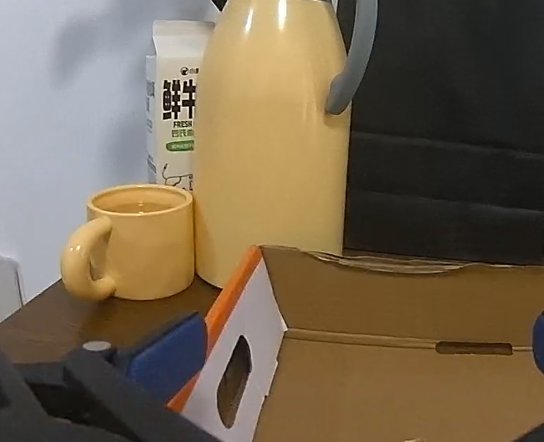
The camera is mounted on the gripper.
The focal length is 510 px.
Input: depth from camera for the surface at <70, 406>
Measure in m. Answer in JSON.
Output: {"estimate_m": 0.093}
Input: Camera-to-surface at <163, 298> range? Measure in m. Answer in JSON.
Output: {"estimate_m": 0.430}
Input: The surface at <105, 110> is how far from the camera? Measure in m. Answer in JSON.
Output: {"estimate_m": 0.724}
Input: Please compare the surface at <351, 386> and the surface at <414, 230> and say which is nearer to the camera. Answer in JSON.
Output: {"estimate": "surface at <351, 386>"}
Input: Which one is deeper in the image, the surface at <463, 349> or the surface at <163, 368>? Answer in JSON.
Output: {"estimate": "surface at <463, 349>"}
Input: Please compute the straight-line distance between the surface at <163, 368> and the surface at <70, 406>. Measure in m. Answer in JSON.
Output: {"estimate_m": 0.031}
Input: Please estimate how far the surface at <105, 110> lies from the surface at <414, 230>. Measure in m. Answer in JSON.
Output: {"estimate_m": 0.478}
